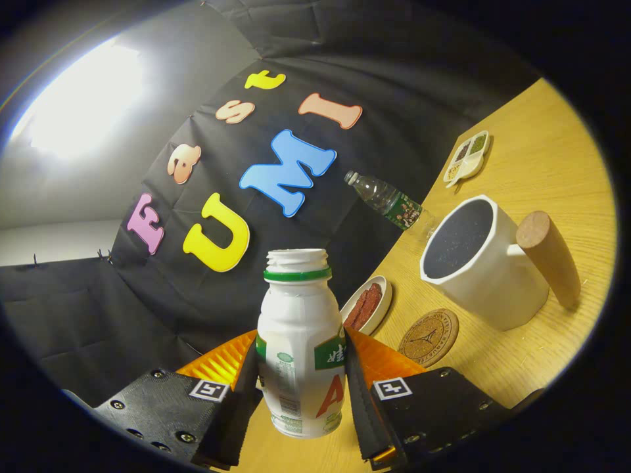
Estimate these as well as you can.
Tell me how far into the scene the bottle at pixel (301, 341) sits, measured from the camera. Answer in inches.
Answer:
3.7 in
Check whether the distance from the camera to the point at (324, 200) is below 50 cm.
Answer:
no
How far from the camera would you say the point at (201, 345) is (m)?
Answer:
0.777 m
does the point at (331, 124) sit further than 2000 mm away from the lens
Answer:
no
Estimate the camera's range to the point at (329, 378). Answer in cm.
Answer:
9.4 cm
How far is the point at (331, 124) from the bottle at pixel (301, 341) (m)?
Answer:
0.934 m
